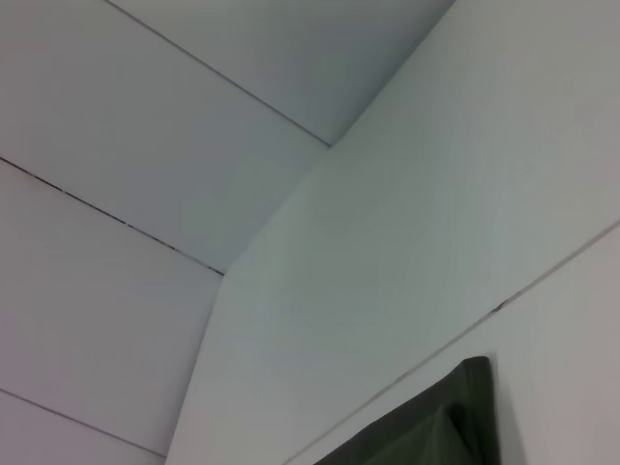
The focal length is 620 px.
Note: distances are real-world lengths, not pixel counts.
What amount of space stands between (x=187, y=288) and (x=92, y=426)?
12.49 inches

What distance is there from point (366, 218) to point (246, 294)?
1.241ft

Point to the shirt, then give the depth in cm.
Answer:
[445, 432], 40.3 cm

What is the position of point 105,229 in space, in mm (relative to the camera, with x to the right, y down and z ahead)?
(-381, -6, 1167)

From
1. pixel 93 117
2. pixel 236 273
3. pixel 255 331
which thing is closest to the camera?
pixel 255 331

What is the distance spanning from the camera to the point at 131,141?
1074 mm

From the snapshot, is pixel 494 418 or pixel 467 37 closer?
pixel 494 418

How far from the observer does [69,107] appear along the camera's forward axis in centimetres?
103.9

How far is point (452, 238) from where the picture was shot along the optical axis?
0.550m

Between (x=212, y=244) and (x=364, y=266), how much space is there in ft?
1.922

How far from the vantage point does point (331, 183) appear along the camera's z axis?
0.960 metres

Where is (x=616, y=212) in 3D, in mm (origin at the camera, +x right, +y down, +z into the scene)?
(192, -13, 389)

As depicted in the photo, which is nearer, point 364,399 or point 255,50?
point 364,399

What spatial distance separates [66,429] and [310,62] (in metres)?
0.683

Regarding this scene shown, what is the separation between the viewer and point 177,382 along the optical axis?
1115mm

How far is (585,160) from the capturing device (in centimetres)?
44.2

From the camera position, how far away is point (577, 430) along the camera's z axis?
1.085ft

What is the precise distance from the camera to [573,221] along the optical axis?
0.420 meters
